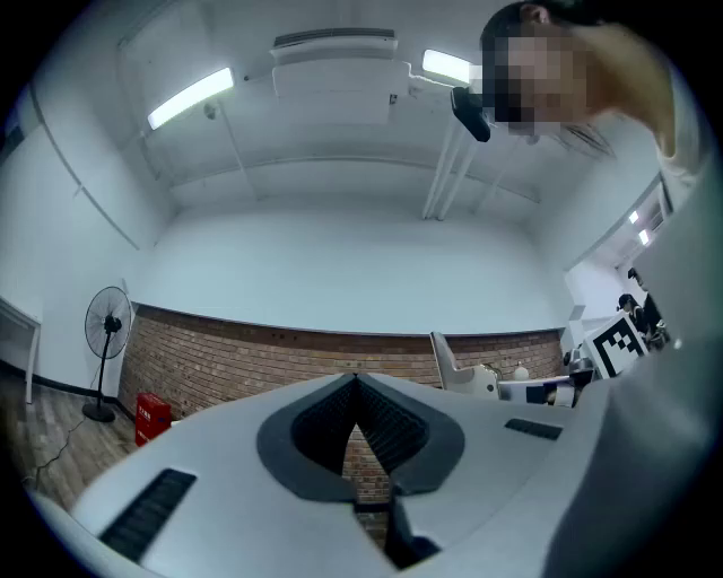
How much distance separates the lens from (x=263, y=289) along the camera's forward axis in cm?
143.3

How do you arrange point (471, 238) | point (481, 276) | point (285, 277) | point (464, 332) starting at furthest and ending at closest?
1. point (471, 238)
2. point (481, 276)
3. point (285, 277)
4. point (464, 332)

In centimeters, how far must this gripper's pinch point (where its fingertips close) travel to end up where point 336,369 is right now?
133.3

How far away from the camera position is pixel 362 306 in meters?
1.41

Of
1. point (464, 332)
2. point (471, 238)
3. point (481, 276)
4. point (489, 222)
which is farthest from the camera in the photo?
point (489, 222)

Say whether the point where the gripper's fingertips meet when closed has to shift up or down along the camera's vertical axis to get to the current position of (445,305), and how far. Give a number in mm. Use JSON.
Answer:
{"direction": "down", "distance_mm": 98}

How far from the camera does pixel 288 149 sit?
1.67m

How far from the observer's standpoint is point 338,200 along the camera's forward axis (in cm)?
207.3

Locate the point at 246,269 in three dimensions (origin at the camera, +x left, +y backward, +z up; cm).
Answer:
(116.0, -153.0, 19.9)

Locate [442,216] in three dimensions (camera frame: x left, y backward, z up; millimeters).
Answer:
(-1026, -1953, 928)

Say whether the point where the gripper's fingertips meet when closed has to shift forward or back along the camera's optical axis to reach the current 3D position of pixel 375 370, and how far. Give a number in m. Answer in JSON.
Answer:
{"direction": "forward", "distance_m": 1.185}

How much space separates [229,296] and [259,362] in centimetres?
68.8

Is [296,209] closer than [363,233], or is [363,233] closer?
[363,233]

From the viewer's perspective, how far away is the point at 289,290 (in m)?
1.44

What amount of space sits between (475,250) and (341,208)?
1.72 metres

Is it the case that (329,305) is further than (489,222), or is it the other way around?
(489,222)

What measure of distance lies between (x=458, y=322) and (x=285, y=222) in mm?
2120

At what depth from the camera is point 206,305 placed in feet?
4.34

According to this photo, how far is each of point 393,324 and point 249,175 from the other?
256.0 centimetres

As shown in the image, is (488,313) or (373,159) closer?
(488,313)

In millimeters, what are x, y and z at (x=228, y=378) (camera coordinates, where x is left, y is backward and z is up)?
(1165, -1168, -792)

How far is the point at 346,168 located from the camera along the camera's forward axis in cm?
181.7

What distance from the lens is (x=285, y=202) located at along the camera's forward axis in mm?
2043

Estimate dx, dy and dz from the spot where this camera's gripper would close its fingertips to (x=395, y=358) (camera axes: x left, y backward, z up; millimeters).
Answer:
(-279, -1239, -530)

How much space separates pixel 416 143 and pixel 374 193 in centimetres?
81.3

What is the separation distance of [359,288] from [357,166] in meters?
1.50

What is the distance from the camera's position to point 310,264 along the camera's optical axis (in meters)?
1.58
